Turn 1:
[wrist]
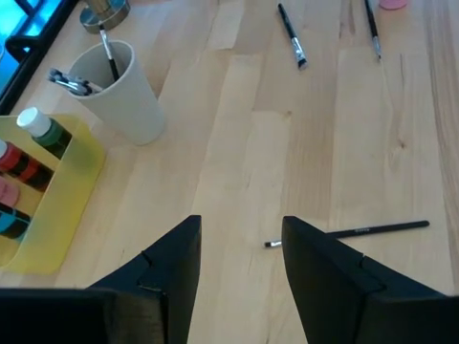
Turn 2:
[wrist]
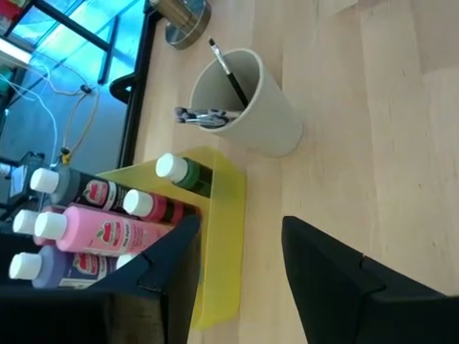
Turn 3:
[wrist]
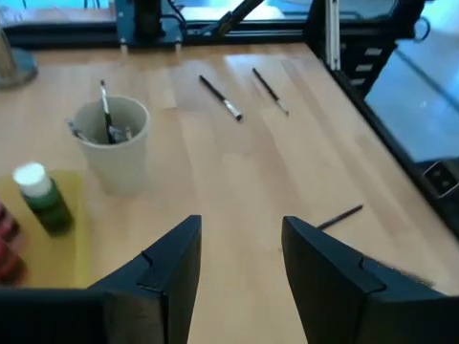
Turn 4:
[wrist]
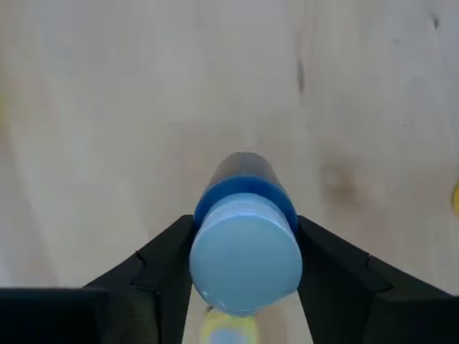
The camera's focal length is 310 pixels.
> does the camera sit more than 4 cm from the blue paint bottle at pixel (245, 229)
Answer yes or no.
Yes
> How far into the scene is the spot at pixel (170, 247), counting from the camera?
8 cm
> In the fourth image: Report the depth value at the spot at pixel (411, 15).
21 cm
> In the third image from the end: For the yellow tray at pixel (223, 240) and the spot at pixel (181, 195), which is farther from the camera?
The spot at pixel (181, 195)
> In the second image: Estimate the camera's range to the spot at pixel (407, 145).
28 cm
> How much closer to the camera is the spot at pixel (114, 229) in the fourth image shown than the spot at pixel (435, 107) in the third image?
185 cm
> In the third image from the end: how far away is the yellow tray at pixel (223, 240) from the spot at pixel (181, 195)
13 cm
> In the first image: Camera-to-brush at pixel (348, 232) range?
28 cm
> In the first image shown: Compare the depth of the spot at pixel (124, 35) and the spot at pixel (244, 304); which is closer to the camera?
The spot at pixel (244, 304)
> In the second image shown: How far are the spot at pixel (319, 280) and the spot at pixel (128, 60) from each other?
283 cm
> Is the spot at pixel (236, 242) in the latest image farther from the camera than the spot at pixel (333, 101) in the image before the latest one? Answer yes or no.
No
